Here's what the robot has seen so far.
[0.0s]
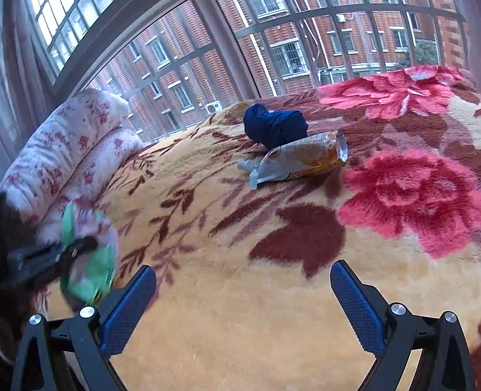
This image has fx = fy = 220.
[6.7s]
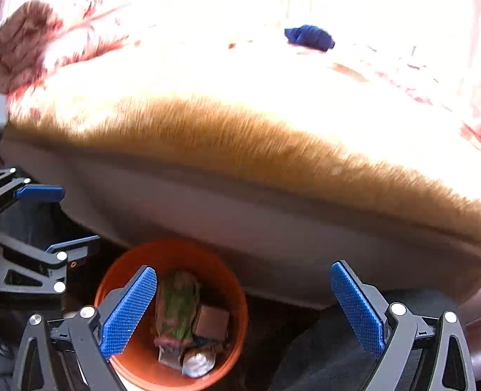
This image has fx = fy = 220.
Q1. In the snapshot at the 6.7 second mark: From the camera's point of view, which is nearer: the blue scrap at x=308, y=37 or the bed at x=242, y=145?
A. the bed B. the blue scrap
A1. A. the bed

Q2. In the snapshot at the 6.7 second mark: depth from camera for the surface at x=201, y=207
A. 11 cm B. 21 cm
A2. B. 21 cm

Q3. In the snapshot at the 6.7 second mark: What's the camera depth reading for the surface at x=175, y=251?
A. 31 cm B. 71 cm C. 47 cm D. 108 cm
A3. A. 31 cm

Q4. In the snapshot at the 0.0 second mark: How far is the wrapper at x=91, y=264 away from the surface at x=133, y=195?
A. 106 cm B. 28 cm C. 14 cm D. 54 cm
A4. B. 28 cm

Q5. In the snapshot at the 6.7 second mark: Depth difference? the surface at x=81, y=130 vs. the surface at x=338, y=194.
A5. 3 cm

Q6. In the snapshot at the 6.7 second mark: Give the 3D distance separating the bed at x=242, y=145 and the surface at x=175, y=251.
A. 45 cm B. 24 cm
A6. B. 24 cm

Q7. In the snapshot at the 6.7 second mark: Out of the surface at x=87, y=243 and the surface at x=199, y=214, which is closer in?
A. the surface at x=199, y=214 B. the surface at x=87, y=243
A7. B. the surface at x=87, y=243

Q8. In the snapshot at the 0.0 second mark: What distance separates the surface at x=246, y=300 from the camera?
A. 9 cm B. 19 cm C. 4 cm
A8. B. 19 cm

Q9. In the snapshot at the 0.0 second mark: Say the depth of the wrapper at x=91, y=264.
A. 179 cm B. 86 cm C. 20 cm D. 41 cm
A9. C. 20 cm

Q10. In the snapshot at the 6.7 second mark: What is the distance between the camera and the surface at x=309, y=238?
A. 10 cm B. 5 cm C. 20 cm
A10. C. 20 cm

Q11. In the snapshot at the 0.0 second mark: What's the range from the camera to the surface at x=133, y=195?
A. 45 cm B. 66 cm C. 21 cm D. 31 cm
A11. A. 45 cm

